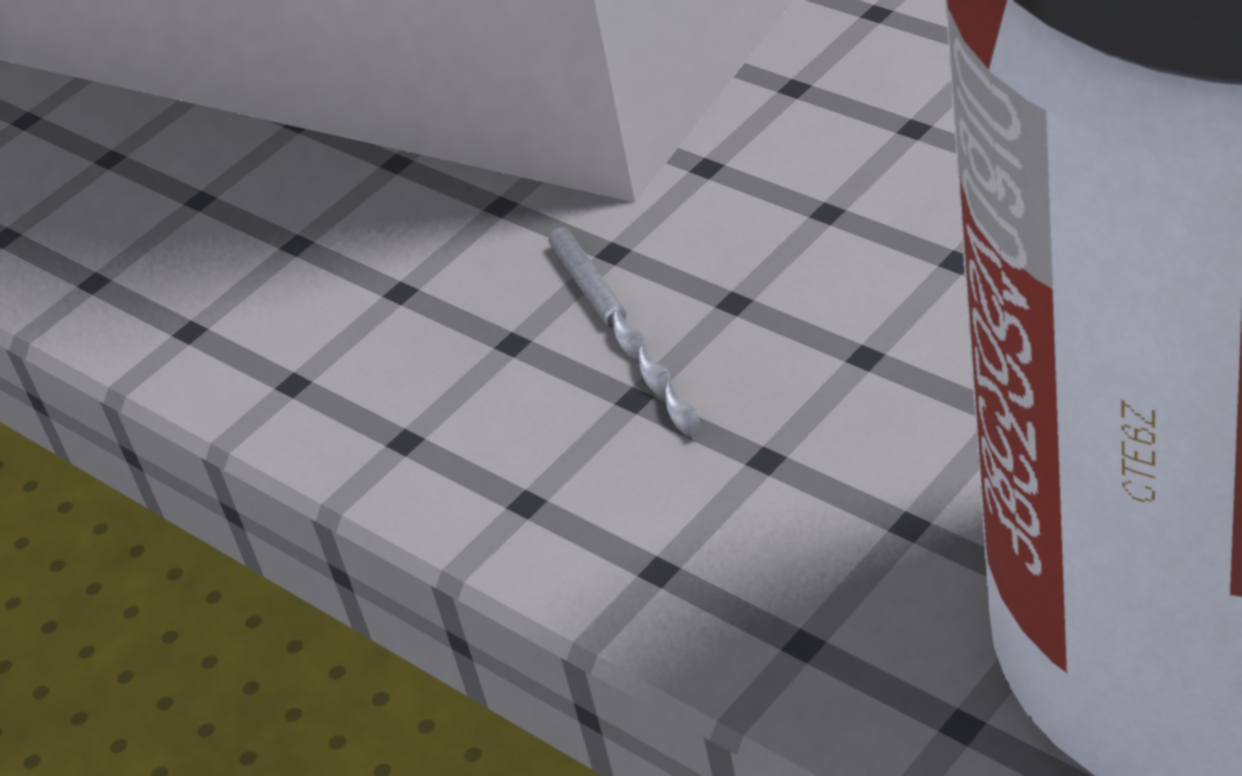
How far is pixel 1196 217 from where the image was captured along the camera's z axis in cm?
20.1

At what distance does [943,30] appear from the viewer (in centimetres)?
39.7

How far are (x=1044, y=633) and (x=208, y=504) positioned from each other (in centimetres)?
15.5

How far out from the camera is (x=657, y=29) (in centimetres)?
36.8

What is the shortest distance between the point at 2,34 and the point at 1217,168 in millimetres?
300

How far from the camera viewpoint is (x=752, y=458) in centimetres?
32.7

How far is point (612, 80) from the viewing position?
0.359 metres

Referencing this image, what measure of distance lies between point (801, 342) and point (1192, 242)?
0.467ft

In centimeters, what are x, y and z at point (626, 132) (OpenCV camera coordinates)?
(0.1, -4.3, 36.7)

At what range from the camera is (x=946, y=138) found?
374 mm

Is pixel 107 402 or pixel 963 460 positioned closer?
pixel 963 460

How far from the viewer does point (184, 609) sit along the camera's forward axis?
1575 mm

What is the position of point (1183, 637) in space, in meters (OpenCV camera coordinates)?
(0.062, 0.027, 0.242)

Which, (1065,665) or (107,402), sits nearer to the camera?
(1065,665)

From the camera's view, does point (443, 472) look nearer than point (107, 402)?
Yes

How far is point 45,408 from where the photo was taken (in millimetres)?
384

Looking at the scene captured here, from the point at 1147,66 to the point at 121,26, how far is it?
262 millimetres

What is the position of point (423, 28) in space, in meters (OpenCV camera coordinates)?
(-0.033, -0.061, 0.372)

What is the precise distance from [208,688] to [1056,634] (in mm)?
1314

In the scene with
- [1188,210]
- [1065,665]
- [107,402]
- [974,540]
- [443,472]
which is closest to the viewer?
[1188,210]

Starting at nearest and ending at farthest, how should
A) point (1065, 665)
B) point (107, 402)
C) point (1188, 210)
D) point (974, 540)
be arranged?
point (1188, 210), point (1065, 665), point (974, 540), point (107, 402)

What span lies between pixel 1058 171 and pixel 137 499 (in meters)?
0.217

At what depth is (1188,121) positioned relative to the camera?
0.646 ft
